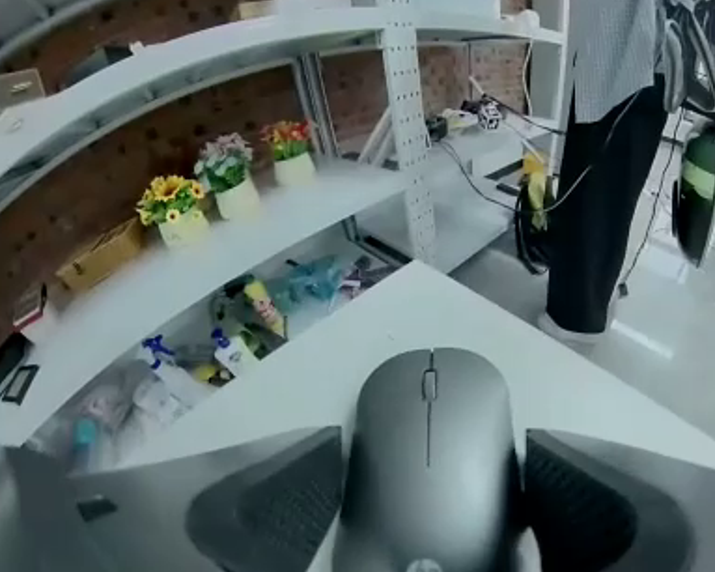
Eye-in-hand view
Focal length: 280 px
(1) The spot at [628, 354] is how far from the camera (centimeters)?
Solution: Close to 77.5cm.
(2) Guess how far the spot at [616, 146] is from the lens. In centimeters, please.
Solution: Roughly 42.6cm from the viewpoint.
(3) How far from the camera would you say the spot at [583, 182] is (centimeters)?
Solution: The depth is 53.4cm.
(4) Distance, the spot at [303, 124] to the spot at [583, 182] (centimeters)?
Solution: About 79.9cm.
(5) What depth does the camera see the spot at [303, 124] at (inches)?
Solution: 31.7in or so.
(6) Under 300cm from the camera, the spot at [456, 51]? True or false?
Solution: True.
